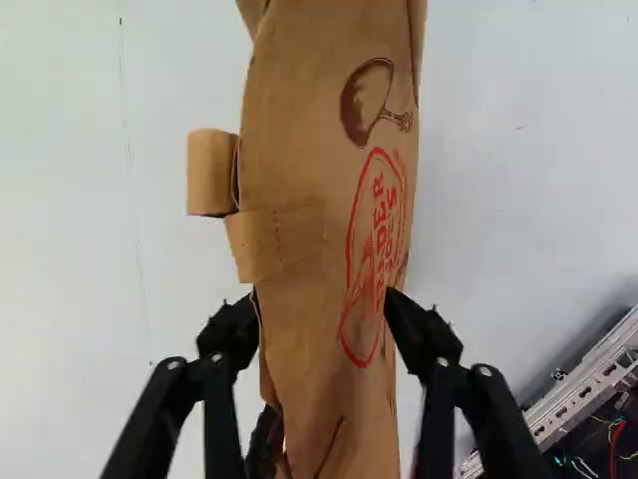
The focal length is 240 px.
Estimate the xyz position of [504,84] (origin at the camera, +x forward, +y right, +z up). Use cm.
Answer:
(30.7, 23.3, 21.7)

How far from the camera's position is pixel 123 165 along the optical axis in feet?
1.275

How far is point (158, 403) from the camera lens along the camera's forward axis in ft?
0.314

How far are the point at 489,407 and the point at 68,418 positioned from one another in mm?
982

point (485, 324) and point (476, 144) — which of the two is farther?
point (485, 324)

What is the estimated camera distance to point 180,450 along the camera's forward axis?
0.581 m

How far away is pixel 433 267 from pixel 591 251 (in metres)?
0.240

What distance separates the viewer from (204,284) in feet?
1.436

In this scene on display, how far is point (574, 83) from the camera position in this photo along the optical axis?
297mm

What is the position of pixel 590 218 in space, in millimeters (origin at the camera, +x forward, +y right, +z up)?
(344, 392, 47)

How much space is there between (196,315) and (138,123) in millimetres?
341

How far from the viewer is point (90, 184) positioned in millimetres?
404

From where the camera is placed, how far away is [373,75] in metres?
0.115

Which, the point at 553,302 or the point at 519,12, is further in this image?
the point at 553,302

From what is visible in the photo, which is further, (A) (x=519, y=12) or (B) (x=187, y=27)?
(B) (x=187, y=27)

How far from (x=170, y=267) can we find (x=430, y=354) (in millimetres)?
462

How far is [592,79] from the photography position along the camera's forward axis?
294 mm

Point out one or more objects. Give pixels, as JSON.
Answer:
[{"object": "side strap", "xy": [275, 239]}]
